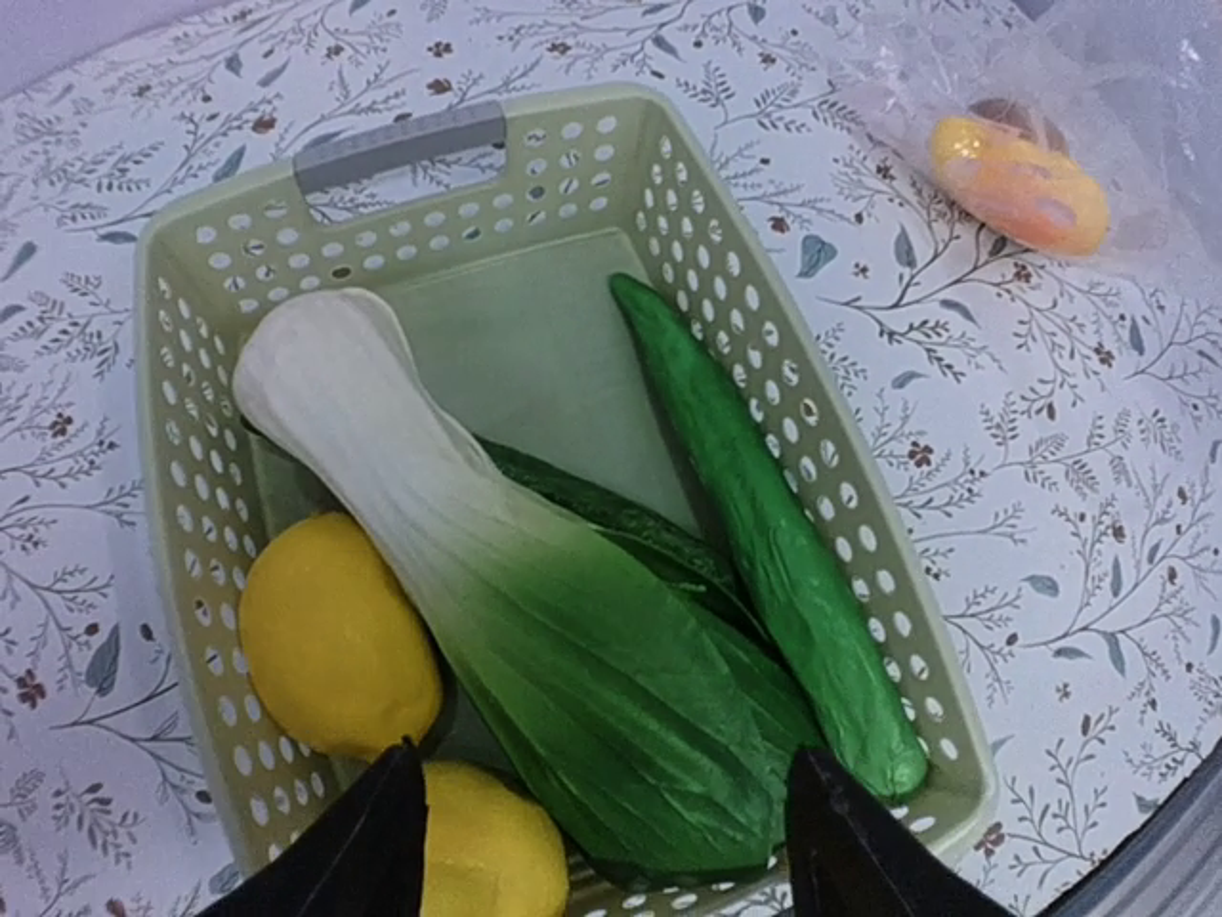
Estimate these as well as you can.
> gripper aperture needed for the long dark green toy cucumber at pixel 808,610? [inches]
1.0 inches.
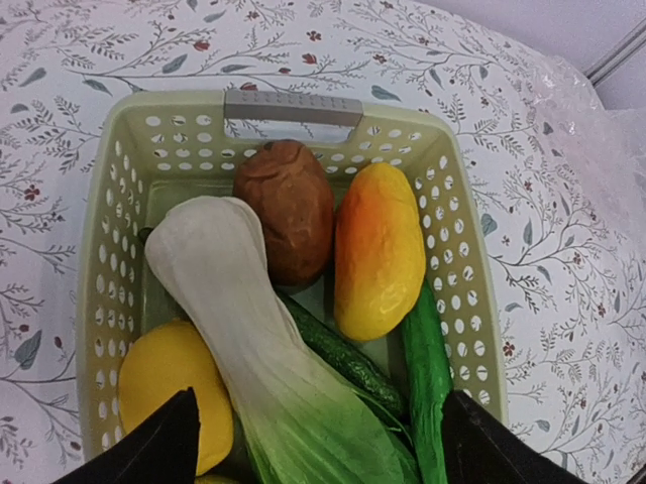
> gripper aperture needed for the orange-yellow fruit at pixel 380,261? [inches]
2.1 inches.
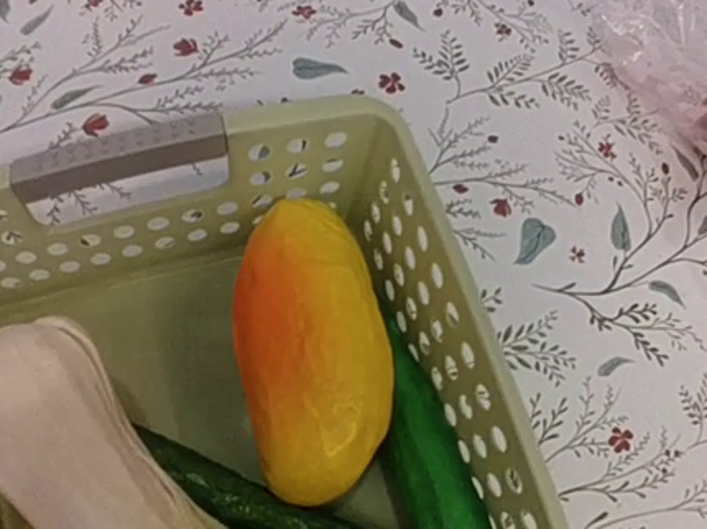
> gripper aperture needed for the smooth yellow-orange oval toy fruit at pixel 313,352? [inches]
2.1 inches.
